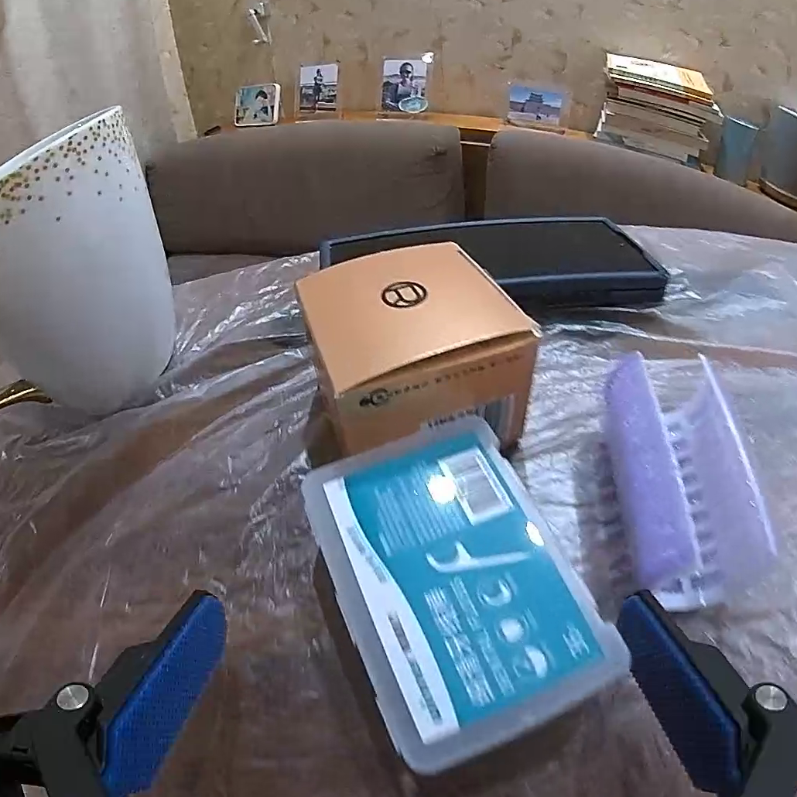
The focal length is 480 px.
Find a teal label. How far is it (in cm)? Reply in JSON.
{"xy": [477, 618], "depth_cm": 9.9}
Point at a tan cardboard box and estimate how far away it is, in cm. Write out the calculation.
Pixel: (416, 339)
Edges: (318, 370), (538, 333)
Size in the image = √((538 − 318)² + (370 − 333)²) = 223 px
True size ≈ 5.9 cm
Depth = focal length × true size ÷ size in the image = 480 × 5.9 ÷ 223 = 12.7 cm
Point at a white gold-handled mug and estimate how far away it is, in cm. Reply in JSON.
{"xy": [56, 254], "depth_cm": 10.7}
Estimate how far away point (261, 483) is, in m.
0.150
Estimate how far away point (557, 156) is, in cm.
77.0
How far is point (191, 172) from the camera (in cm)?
101.4
